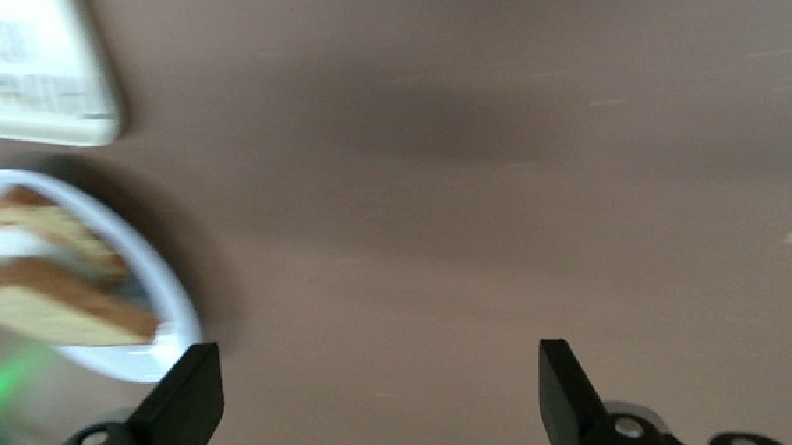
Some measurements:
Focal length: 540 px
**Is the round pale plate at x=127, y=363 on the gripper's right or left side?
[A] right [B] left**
B

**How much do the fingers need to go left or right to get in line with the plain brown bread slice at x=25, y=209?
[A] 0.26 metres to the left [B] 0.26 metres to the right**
A

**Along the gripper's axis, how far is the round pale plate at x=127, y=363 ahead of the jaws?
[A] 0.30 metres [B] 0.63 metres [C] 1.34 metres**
A

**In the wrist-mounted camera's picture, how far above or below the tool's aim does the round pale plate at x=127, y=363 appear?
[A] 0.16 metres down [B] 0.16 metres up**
A

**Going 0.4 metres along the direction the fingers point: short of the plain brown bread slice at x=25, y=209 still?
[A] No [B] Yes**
A

